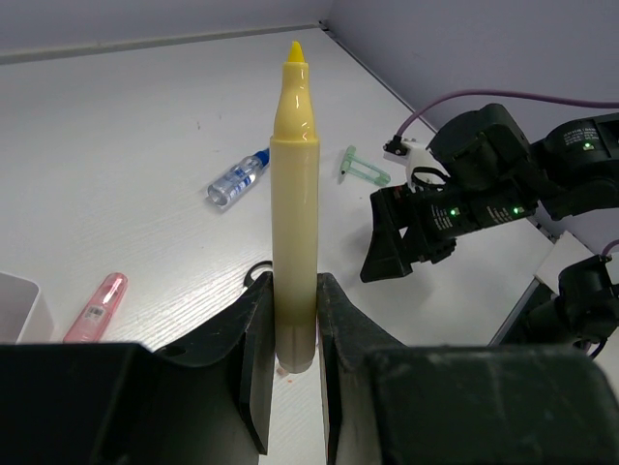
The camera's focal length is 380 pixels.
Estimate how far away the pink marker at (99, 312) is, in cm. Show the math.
True span ≈ 2.5 cm
Edges: (87, 304), (109, 318)
Span in pixels = √((109 - 87)² + (318 - 304)²) = 26 px
Distance = focal length · true span / span in pixels = 380 · 2.5 / 26 = 36.5 cm
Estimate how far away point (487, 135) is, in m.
0.332
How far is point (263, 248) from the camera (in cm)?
48.0
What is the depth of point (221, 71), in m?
0.651
